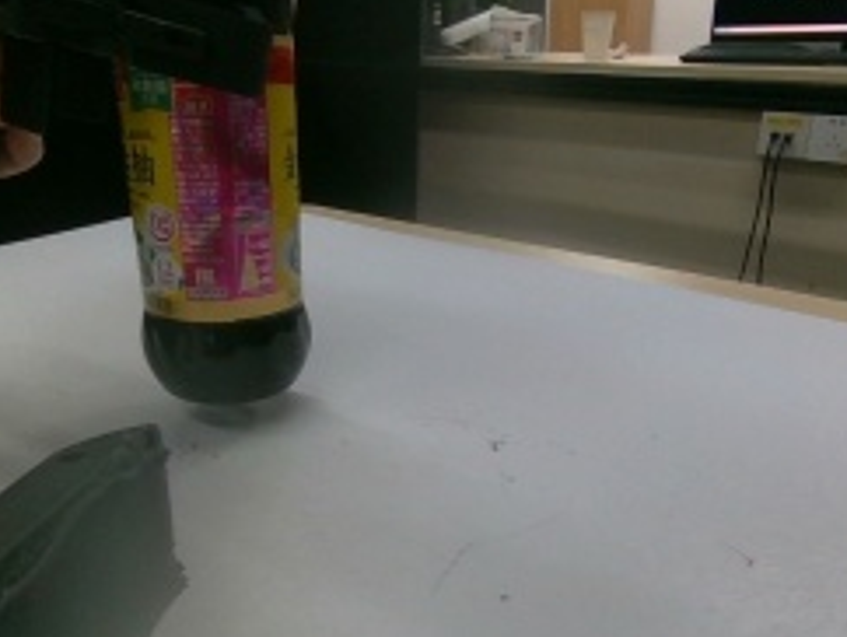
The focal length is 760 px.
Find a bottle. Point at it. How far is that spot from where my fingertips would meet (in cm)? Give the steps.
Where the fingertips would meet: pixel (517, 446), depth ~ 11.2 cm
Bottle: pixel (208, 138), depth ~ 25.5 cm
Forward = object depth - fingertip depth = 25.5 - 11.2 = 14.3 cm
Right of the fingertips ~ -9.3 cm
Down from the fingertips ~ -9.5 cm
Total distance = sqrt(forward**2 + right**2 + down**2) = sqrt(14.3**2 + (-9.3)**2 + (-9.5)**2) = 19.5 cm
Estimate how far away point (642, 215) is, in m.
1.580
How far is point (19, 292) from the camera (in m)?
0.469
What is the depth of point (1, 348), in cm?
38.9
